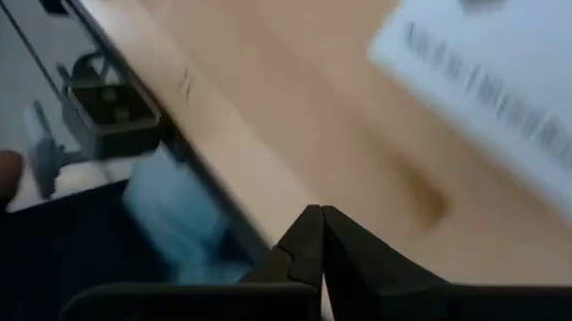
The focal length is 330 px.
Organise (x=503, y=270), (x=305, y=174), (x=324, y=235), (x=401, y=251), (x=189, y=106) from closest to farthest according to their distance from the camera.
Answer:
(x=324, y=235), (x=503, y=270), (x=401, y=251), (x=305, y=174), (x=189, y=106)

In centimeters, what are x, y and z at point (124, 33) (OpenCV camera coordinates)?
(-11.8, -9.3, 23.6)

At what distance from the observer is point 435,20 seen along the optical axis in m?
0.103

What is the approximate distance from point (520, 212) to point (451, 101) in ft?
0.154

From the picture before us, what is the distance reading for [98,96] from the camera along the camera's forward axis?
0.200 meters

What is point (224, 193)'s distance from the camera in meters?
0.202

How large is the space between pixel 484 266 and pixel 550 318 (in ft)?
0.329

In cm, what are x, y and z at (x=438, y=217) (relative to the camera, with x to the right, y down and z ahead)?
(6.1, 2.3, 12.8)

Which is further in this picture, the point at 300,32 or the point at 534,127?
the point at 300,32

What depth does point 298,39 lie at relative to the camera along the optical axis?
15.1 centimetres

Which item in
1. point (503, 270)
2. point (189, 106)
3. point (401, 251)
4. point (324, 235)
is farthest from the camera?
point (189, 106)

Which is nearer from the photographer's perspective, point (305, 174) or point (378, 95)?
point (378, 95)

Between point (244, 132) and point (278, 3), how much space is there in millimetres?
68

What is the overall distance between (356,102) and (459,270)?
0.080m

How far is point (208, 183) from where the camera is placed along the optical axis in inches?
8.23

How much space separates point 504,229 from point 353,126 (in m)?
0.069

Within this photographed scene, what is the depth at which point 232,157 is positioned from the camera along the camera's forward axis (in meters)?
0.192

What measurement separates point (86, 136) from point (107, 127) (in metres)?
0.013

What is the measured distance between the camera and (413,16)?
0.107 m

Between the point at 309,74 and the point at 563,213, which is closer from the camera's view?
the point at 563,213

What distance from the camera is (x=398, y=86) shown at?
12.8 cm

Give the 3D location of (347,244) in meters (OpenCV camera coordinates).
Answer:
(0.014, 0.019, 0.075)

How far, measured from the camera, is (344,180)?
15.0cm
